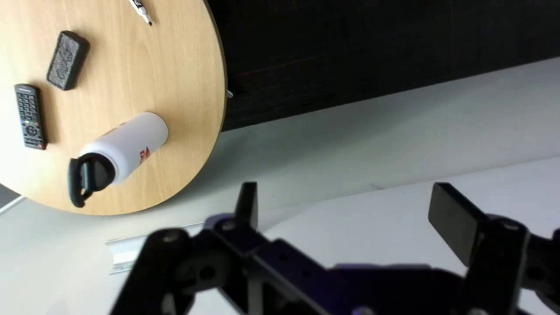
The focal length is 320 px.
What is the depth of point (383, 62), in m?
1.392
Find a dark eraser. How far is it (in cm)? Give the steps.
Position in the image: (66, 61)
Opposite edges: (57, 87), (76, 34)
Span in the image = √((76 - 57)² + (87 - 34)²) = 56 px
True span ≈ 12.8 cm
Distance = focal length · true span / span in the image = 320 · 12.8 / 56 = 73.1 cm
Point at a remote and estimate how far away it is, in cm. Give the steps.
Position in the image: (30, 115)
Opposite edges: (26, 84), (35, 148)
Span in the image = √((35 - 26)² + (148 - 84)²) = 65 px
True span ≈ 15.5 cm
Distance = focal length · true span / span in the image = 320 · 15.5 / 65 = 76.3 cm
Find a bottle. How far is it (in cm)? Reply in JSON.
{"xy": [136, 138], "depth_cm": 64.7}
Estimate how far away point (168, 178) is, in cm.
82.5
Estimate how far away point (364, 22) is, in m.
1.342
